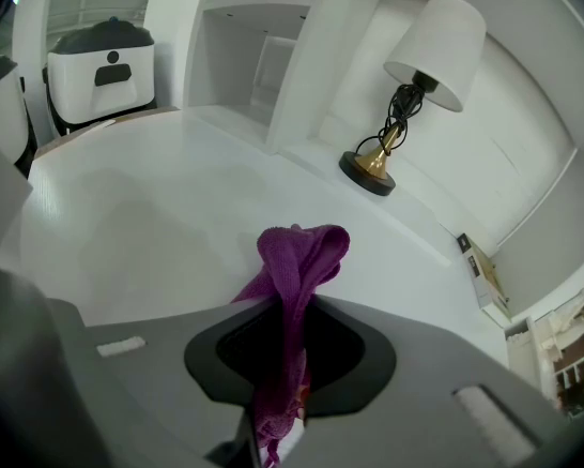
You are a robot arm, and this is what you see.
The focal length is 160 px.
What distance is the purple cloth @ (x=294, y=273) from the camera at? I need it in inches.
4.0
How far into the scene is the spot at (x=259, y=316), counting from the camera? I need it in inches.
3.3
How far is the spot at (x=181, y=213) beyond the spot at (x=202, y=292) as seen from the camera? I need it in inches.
1.2
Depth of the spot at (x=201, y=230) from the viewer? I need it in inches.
5.7
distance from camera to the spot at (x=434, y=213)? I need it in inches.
14.2
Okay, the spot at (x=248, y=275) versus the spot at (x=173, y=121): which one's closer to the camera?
spot at (x=248, y=275)
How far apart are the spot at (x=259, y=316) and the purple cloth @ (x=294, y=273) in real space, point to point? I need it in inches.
1.3
